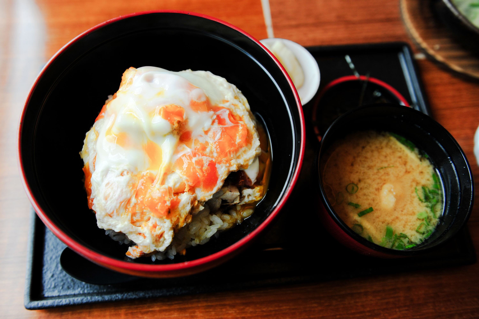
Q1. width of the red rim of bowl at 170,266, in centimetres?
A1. 16.2 cm

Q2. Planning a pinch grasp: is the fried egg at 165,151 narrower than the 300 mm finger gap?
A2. Yes

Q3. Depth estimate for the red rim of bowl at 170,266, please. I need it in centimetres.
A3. 19.1 cm

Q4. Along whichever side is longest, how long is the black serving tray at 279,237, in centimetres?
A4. 35.6 cm

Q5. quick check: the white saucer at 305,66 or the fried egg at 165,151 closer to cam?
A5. The fried egg

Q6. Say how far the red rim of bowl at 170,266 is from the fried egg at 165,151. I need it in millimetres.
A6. 74 mm

